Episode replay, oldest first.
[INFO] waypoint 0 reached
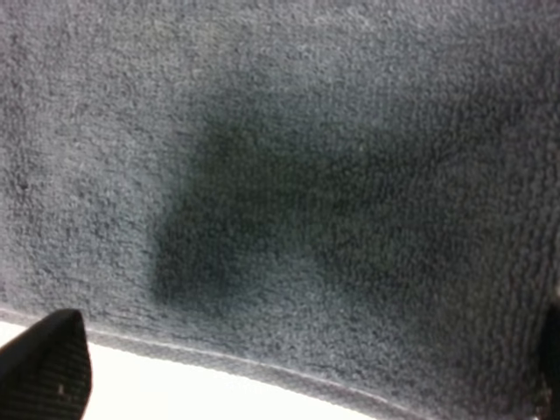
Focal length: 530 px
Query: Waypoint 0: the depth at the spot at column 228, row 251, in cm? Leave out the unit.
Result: 13.0
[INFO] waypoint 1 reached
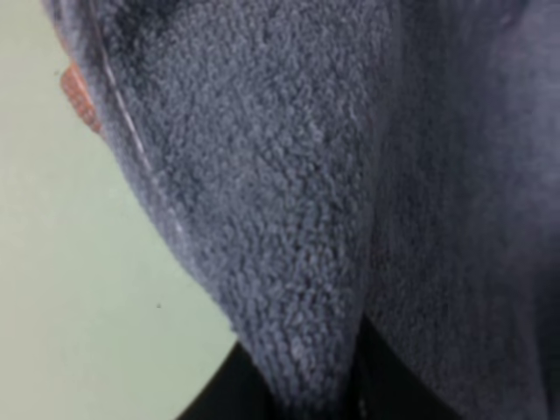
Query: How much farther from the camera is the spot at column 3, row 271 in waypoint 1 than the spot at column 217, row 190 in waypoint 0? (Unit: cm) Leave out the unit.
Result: 10.8
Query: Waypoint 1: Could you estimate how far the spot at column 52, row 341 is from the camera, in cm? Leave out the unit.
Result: 23.7
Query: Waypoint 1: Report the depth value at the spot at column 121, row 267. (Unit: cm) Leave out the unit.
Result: 23.0
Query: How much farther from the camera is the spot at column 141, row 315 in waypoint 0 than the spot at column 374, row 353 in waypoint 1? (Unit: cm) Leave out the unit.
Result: 4.3
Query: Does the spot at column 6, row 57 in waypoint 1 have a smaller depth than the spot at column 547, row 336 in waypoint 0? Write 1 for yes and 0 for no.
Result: 0
